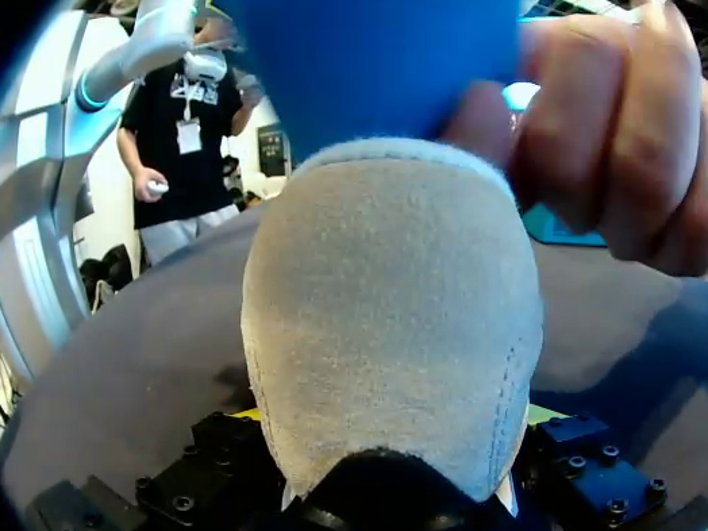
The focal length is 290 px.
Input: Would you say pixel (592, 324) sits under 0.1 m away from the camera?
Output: No.
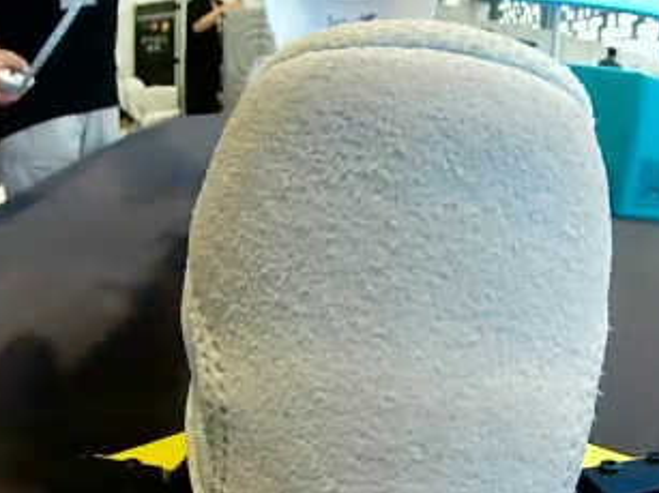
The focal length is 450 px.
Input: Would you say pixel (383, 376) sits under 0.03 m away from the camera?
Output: No.
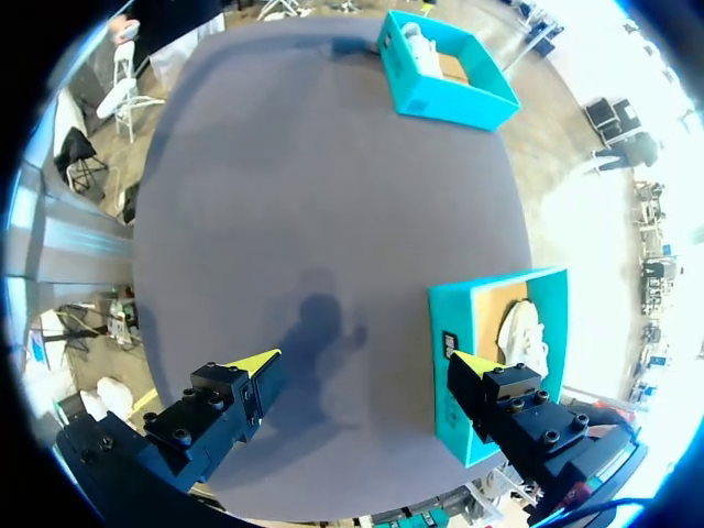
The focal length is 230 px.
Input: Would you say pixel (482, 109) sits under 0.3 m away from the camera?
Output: No.
